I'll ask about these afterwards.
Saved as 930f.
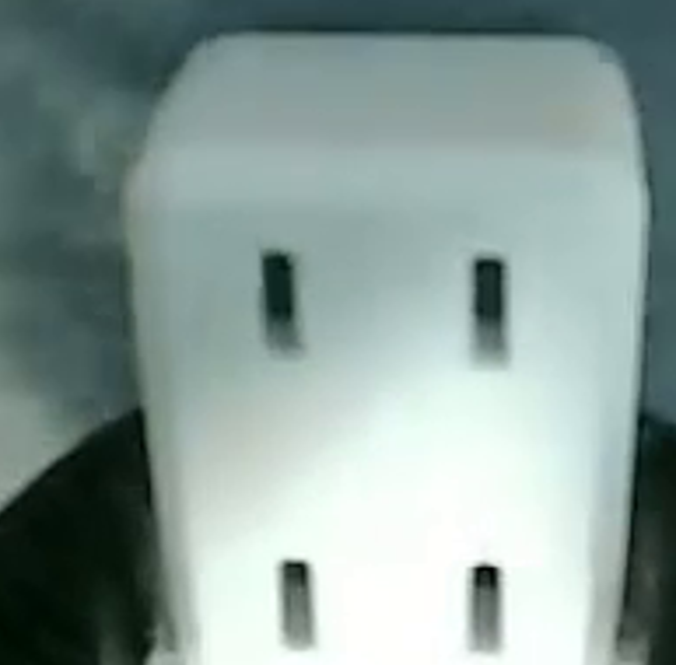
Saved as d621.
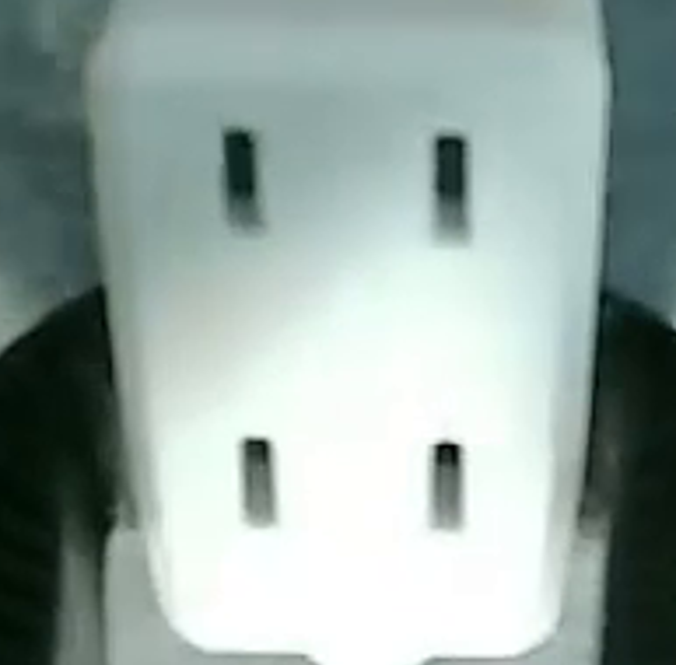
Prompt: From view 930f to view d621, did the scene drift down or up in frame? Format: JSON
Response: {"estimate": "up"}

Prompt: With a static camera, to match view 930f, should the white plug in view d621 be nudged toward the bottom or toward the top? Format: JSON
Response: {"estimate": "toward the bottom"}

